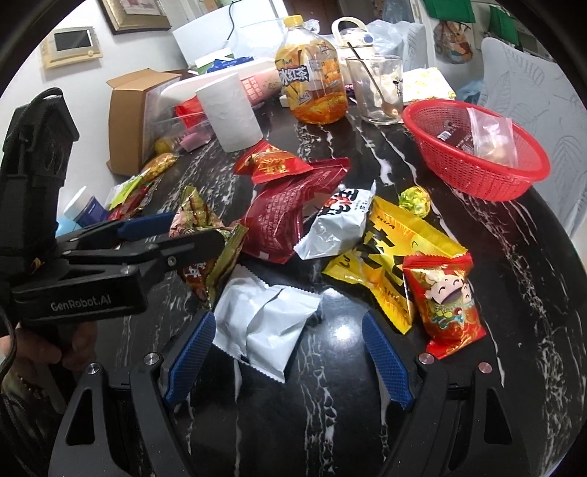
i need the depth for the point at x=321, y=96 Approximately 28.4 centimeters.
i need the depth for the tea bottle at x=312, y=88 Approximately 27.5 centimeters.
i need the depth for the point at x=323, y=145 Approximately 28.6 centimeters.
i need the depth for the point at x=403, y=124 Approximately 27.9 centimeters.
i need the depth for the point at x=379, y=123 Approximately 28.8 centimeters.
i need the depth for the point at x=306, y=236 Approximately 15.1 centimeters.
